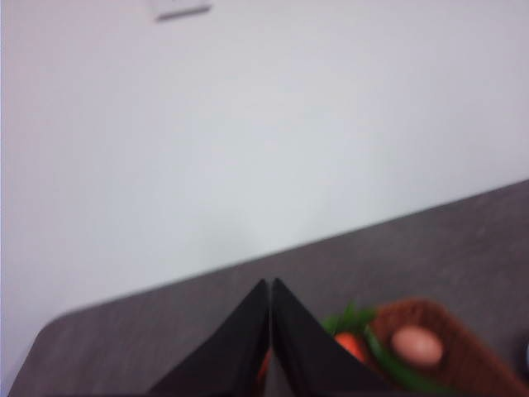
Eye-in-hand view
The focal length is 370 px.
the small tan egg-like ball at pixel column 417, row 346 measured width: 6 centimetres
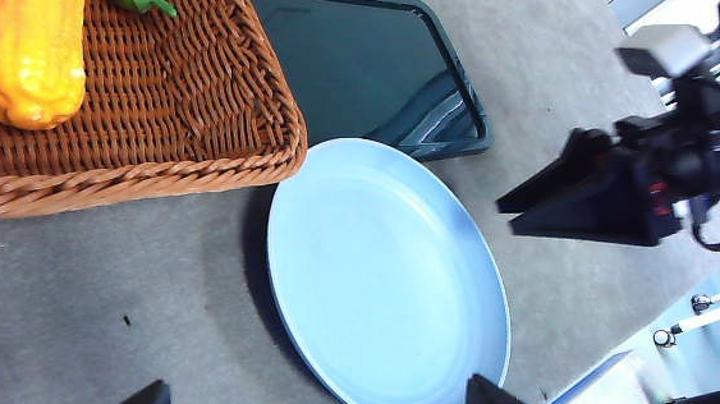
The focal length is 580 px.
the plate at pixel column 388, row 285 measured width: 20 centimetres
